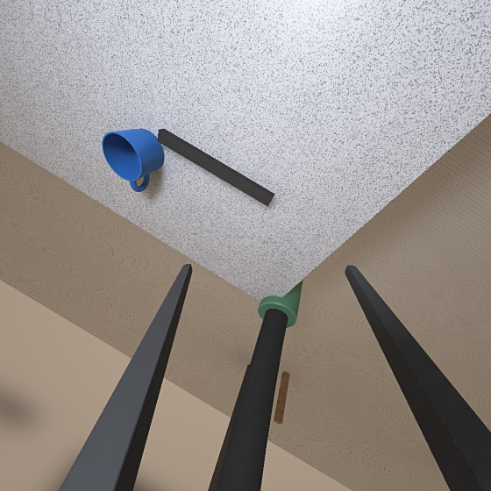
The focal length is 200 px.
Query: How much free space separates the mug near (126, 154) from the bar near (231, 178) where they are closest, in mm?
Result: 7
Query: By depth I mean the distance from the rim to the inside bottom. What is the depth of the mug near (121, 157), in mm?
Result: 52
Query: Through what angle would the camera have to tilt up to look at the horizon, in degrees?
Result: 49
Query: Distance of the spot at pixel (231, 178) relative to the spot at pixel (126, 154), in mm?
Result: 194
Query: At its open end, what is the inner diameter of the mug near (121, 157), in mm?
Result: 66
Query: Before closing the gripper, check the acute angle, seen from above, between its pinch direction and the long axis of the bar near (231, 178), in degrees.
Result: 24
